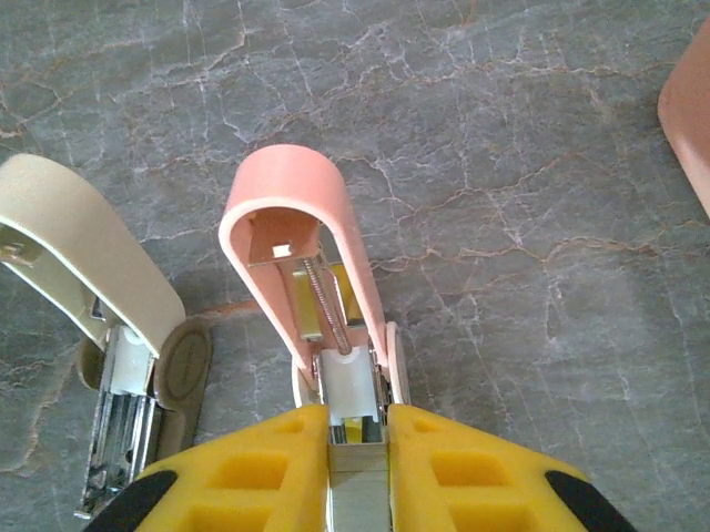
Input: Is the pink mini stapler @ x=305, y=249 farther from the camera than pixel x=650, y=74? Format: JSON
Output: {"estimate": false}
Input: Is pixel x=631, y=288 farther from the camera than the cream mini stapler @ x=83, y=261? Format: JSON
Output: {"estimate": true}
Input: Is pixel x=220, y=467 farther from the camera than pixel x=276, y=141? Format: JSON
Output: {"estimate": false}
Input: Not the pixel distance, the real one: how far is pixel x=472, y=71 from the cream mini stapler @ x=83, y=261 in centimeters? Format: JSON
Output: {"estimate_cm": 12.2}
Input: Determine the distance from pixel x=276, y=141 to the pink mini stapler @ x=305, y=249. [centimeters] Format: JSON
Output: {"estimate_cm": 7.8}
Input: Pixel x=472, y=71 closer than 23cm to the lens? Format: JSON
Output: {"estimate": true}
